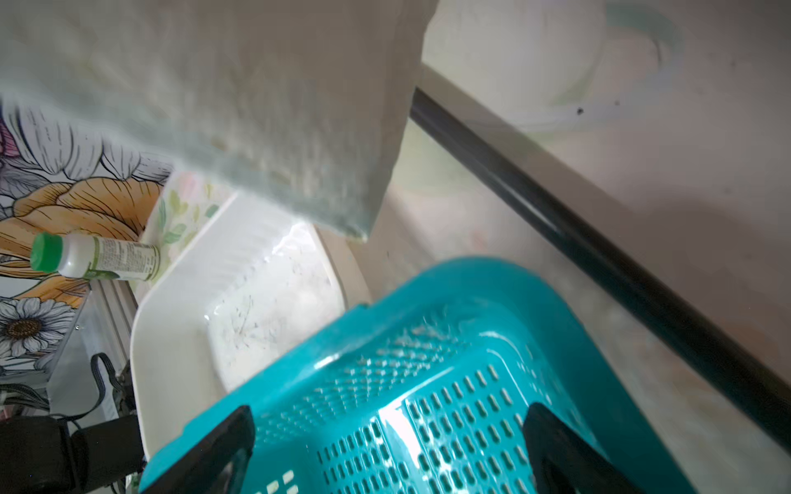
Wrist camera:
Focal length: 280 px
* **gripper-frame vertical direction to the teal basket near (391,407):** down
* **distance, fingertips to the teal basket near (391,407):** 5.2 inches
